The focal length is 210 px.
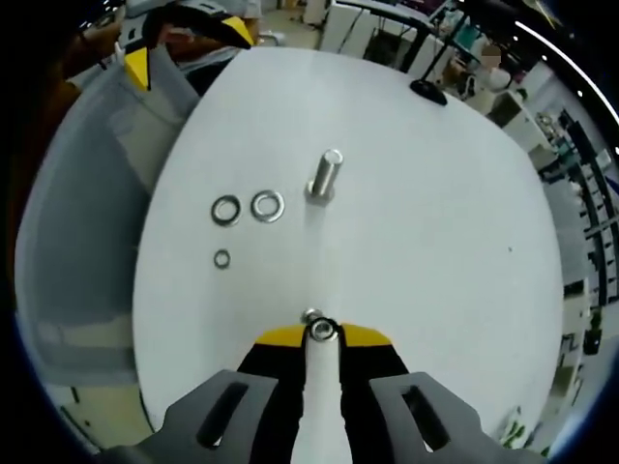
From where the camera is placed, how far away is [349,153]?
0.25m

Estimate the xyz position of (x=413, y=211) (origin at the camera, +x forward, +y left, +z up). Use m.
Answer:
(0.240, -0.123, 0.032)

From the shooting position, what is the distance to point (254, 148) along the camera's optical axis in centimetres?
23.1

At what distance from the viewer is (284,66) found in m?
0.31

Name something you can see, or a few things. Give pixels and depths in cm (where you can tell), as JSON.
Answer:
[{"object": "gripped washer", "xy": [329, 332], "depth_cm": 12.3}, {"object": "small bolt", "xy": [311, 315]}]

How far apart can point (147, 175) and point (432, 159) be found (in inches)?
19.26

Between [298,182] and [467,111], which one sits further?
[467,111]

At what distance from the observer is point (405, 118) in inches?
12.00

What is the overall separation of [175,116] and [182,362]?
35.5 centimetres

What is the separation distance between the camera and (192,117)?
0.776ft

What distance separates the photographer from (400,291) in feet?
0.68

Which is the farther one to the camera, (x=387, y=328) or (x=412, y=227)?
(x=412, y=227)

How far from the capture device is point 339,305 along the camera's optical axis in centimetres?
19.2

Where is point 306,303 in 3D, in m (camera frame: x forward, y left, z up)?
(0.188, 0.010, -0.064)

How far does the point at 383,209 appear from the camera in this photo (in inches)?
9.15

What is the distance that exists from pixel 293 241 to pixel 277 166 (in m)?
0.09

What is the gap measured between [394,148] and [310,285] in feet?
0.75

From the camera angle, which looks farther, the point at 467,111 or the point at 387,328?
the point at 467,111
